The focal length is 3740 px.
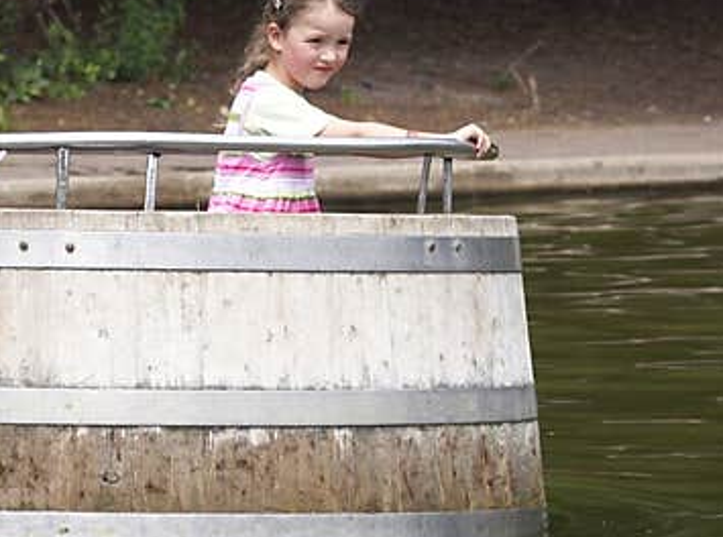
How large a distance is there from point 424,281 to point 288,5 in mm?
1023

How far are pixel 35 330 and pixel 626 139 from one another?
49.2 ft

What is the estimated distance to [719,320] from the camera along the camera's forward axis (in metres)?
15.3

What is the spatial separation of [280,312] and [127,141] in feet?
1.87

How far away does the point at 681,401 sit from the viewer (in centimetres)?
1301

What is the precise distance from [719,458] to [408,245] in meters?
2.57

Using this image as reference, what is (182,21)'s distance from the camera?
27.6m

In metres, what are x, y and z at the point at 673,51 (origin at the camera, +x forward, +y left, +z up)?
(28.81, -2.40, 1.68)

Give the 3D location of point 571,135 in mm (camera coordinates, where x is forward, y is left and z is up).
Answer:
(24546, -1378, 877)

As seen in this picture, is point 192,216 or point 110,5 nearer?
point 192,216

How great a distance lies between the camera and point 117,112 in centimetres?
2508

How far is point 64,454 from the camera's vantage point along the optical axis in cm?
925

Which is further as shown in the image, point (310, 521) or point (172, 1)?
point (172, 1)

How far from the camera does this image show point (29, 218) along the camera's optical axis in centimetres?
931

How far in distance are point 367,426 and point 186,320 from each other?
1.83 feet

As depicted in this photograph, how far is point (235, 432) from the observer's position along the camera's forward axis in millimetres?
9288

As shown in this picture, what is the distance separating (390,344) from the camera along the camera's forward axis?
9.37 meters

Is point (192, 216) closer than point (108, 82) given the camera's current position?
Yes

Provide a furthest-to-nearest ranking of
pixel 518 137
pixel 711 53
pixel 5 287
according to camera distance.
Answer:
pixel 711 53 > pixel 518 137 > pixel 5 287

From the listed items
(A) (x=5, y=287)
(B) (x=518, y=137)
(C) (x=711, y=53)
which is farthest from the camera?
(C) (x=711, y=53)

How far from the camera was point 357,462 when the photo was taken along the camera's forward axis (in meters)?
9.43

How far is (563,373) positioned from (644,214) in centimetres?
673

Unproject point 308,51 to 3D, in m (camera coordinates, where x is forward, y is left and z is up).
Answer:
(10.11, 0.14, 0.58)
